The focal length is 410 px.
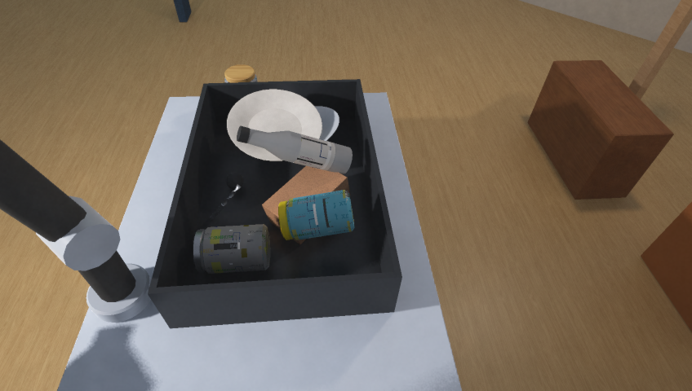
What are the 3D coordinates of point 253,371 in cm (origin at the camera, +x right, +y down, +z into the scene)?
(-15.2, 29.0, 67.8)

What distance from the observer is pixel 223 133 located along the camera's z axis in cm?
109.2

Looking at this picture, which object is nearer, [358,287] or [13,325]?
[358,287]

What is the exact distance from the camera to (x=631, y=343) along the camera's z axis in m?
1.427

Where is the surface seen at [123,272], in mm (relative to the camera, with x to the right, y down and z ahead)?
(-378, 131, 700)

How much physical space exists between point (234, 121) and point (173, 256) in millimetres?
352

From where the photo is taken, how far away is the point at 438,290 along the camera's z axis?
61.07 inches

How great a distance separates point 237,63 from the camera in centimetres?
264.3

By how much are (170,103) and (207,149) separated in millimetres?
285

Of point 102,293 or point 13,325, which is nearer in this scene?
point 102,293

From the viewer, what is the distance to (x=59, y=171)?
6.352 feet

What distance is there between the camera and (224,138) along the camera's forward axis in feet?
3.546

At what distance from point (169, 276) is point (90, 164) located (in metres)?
1.593

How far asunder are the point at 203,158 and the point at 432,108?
1667 mm

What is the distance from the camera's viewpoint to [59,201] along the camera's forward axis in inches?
21.74

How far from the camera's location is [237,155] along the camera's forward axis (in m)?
1.034

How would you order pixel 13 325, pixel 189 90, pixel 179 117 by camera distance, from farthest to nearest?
pixel 189 90 > pixel 13 325 > pixel 179 117
